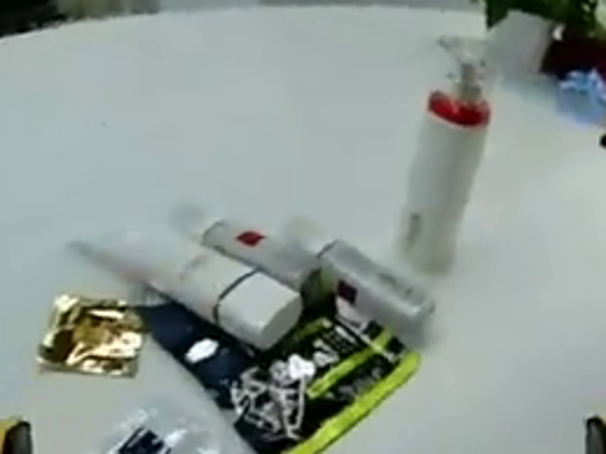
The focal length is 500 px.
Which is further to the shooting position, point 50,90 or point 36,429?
point 50,90

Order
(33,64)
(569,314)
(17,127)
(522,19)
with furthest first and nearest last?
(522,19) → (33,64) → (17,127) → (569,314)

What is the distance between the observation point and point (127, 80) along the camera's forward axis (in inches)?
25.61

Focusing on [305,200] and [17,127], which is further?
[17,127]

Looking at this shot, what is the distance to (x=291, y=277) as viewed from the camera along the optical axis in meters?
0.307

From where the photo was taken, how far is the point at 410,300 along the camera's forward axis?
0.989ft

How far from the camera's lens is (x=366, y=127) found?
582 mm

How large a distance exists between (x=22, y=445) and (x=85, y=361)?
0.187 m

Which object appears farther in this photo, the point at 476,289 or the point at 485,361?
the point at 476,289

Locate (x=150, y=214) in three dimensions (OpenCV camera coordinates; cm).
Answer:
(-12.5, -1.0, 39.4)

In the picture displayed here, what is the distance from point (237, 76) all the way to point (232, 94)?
84 millimetres

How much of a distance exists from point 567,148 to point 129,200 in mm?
564

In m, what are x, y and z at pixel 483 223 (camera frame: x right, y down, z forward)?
(0.166, -0.003, 0.435)

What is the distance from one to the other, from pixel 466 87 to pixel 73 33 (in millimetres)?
858

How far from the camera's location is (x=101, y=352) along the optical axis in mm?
272

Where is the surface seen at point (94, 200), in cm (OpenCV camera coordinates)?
(-18.0, -2.3, 40.2)

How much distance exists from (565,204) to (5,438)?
0.530 meters

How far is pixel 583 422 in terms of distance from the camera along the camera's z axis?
258 millimetres

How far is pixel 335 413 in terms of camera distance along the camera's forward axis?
10.07 inches

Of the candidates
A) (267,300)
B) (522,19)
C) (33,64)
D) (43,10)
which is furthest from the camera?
(43,10)

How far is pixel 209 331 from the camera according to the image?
294 millimetres

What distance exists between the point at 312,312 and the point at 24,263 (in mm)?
215

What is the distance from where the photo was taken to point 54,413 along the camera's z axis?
23.4 centimetres
